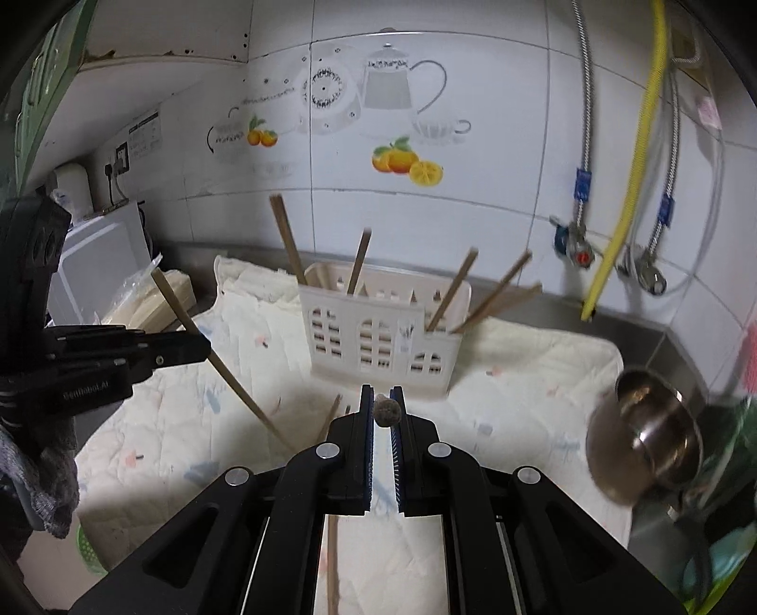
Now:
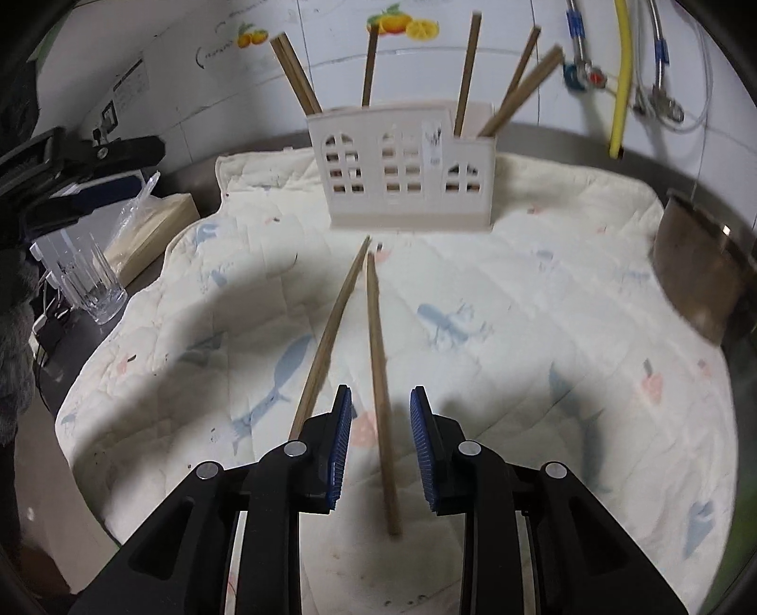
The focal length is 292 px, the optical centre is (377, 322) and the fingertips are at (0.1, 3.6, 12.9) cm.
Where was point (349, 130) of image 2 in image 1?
[334, 309]
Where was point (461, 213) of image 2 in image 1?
[421, 386]
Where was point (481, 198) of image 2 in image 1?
[441, 377]
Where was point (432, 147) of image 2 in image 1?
[404, 338]
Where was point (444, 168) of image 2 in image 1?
[412, 355]
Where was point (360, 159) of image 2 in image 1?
[341, 333]
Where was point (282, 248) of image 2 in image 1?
[268, 384]
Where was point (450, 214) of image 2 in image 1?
[411, 385]
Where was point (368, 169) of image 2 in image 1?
[347, 342]
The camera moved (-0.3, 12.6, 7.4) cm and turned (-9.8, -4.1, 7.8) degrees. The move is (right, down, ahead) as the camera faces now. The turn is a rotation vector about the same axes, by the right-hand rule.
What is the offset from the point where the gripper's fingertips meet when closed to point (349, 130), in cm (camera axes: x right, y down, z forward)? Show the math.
Match in image 1: (334, 309)
Lens distortion: too large to triangulate
Depth by eye: about 24.2 cm
Right of the camera: about -2.8 cm
Down from the camera: about -18.9 cm
Offset = (right, down, depth) - fingertips = (-2.8, -18.9, 24.2) - (0.1, 3.6, 12.9) = (-2.9, -22.5, 11.3) cm
Would closing now pinch that exact spot? no
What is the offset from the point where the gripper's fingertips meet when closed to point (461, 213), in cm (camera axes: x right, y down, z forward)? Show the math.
Match in image 1: (421, 386)
Lens distortion: too large to triangulate
Depth by eye: about 29.0 cm
Right of the camera: about 9.0 cm
Down from the camera: about -11.7 cm
Offset = (right, down, depth) - fingertips = (9.0, -11.7, 29.0) - (0.1, 3.6, 12.9) = (8.9, -15.3, 16.1) cm
Would closing now pinch that exact spot? no
